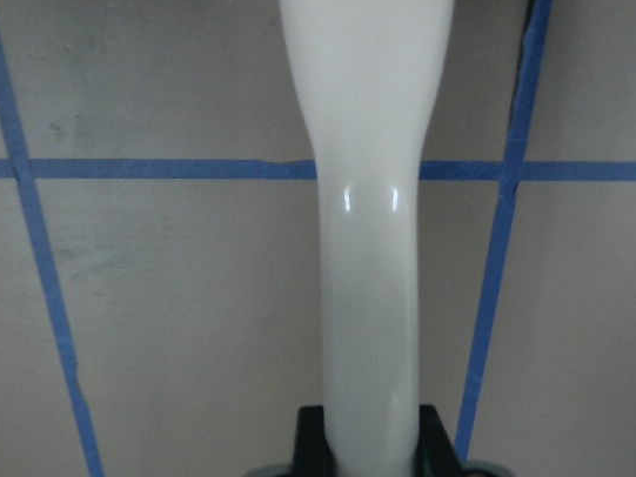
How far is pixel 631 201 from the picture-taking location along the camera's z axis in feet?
0.882

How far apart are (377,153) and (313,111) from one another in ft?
0.060

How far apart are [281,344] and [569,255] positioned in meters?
0.163

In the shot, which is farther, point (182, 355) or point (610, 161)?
point (182, 355)

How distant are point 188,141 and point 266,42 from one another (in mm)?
59

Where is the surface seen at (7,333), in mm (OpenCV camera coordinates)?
(-176, 54, 311)

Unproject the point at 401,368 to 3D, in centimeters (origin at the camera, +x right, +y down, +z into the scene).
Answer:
(2.0, 3.1, 12.9)

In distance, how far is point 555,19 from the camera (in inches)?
9.04

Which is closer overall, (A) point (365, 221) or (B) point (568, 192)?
(A) point (365, 221)

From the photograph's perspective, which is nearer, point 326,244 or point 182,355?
point 326,244

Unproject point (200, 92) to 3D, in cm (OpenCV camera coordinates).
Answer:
(-5.3, -6.7, 24.9)

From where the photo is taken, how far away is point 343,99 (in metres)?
0.121

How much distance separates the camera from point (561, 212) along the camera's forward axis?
0.892 feet

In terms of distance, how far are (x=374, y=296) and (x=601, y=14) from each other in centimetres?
18.2

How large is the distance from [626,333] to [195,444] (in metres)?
0.267

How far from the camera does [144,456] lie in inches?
13.91

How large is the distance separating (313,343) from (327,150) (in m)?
0.202

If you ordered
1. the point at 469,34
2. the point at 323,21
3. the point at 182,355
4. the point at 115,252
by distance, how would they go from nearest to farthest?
the point at 323,21
the point at 469,34
the point at 115,252
the point at 182,355

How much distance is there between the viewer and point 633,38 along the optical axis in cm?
23.3

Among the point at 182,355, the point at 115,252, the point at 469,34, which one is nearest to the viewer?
the point at 469,34

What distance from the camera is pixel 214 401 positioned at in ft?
1.088

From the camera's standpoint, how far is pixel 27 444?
350 millimetres

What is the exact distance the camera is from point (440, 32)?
4.75 inches
